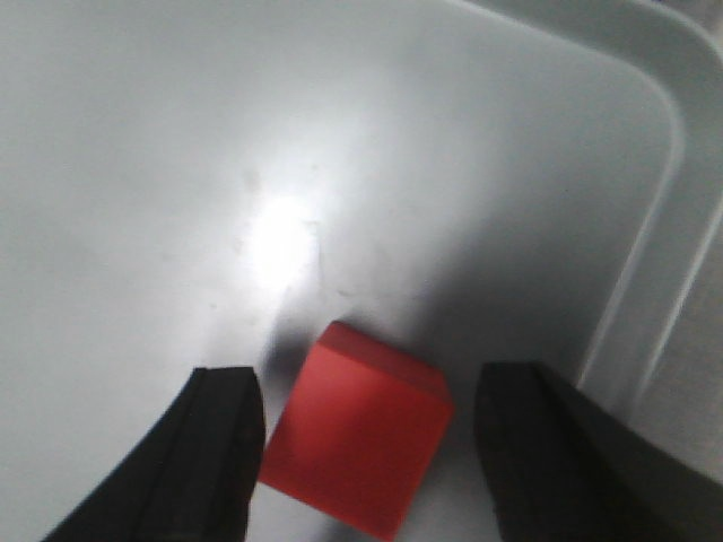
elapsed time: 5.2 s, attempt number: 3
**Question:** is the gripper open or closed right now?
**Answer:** it's open

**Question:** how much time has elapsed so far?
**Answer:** 5.2 s have elapsed.

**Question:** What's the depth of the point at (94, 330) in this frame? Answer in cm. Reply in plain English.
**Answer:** From where the picture was taken, the point at (94, 330) is about 17.7cm away.

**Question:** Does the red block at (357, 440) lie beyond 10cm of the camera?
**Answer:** yes

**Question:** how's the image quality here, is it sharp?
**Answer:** it's fairly soft and blurry, with a bright patch of glare.

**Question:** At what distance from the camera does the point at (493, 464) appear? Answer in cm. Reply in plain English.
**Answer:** From the lens, the point at (493, 464) is about 9.8cm away.

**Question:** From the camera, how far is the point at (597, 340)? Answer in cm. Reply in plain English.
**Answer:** The camera's distance to the point at (597, 340) comes out to 16.3cm.

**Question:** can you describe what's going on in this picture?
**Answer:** a red block sits in a grey tray with a raised rim. two dark gripper fingers reach in from the bottom of the view, one on either side of the block.

